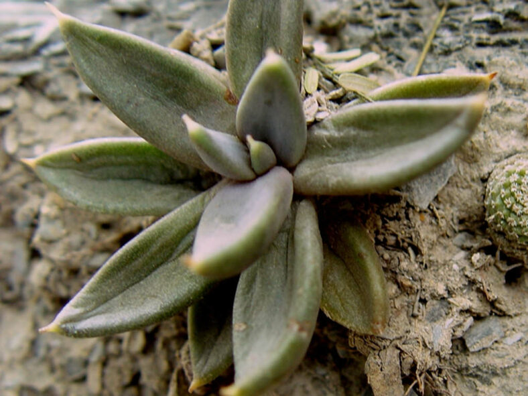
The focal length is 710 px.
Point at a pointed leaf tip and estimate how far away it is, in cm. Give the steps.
Location: (273, 110)
Edges: (264, 58), (287, 167)
Size in pixels = √((287 − 264)² + (167 − 58)²) = 111 px
True size ≈ 2.0 cm
Depth = focal length × true size ÷ size in pixels = 710 × 2.0 ÷ 111 = 12.8 cm
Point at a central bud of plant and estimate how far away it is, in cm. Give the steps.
Location: (250, 171)
Edges: (218, 277), (281, 58)
Size in pixels = √((281 − 218)² + (277 − 58)²) = 228 px
True size ≈ 4.1 cm
Depth = focal length × true size ÷ size in pixels = 710 × 4.1 ÷ 228 = 12.8 cm
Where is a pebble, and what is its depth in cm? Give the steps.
Location: (429, 184)
Edges: (409, 202), (454, 162)
Size in pixels = √((454 − 409)² + (202 − 162)²) = 60 px
True size ≈ 1.3 cm
Depth = focal length × true size ÷ size in pixels = 710 × 1.3 ÷ 60 = 15.4 cm
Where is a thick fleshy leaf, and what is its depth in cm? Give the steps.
Location: (383, 143)
Edges: (293, 175), (482, 110)
Size in pixels = √((482 − 293)² + (175 − 110)²) = 200 px
True size ≈ 3.5 cm
Depth = focal length × true size ÷ size in pixels = 710 × 3.5 ÷ 200 = 12.4 cm
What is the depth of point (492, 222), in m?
0.15
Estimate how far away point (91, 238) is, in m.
0.19
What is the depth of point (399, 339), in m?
0.14
